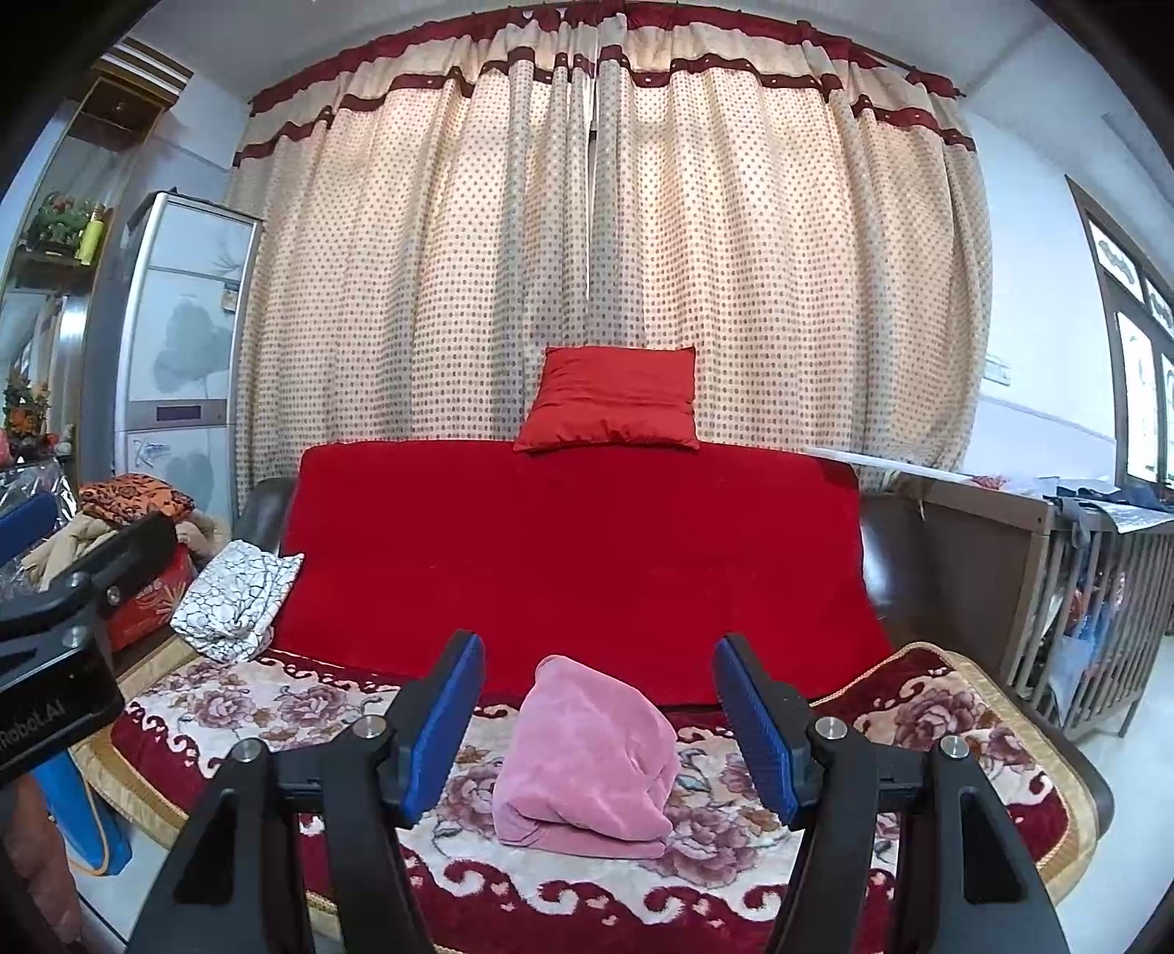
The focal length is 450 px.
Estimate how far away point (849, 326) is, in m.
1.021
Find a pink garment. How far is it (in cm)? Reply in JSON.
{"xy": [587, 764], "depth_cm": 44.9}
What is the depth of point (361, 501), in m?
0.977
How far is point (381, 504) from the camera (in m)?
0.970
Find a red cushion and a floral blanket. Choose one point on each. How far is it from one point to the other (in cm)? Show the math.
Red cushion: at (613, 400), depth ≈ 103.1 cm
Floral blanket: at (293, 712), depth ≈ 58.8 cm
Gap across the image ≈ 82.1 cm
Depth gap = 103.1 - 58.8 = 44.3 cm
Straight-line distance = √(gap across the image² + depth gap²) = √(82.1² + 44.3²) = 93.3 cm
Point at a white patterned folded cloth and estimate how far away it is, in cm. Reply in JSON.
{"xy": [235, 595], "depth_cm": 76.7}
